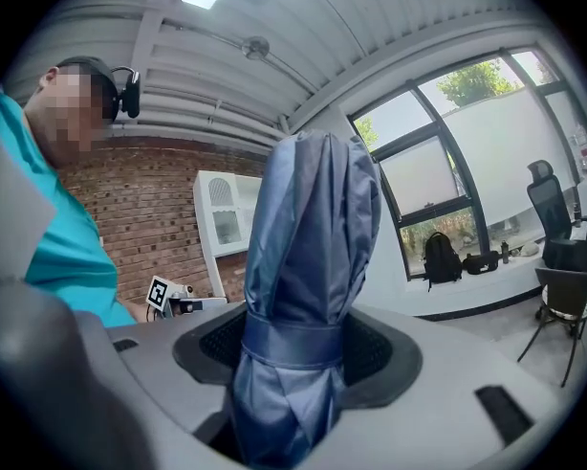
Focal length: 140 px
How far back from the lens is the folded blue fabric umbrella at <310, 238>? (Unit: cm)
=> around 6.8 cm
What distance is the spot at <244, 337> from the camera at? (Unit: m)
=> around 0.076 m
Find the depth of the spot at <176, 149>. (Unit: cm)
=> around 107.7 cm
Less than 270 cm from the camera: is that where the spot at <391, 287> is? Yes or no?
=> yes
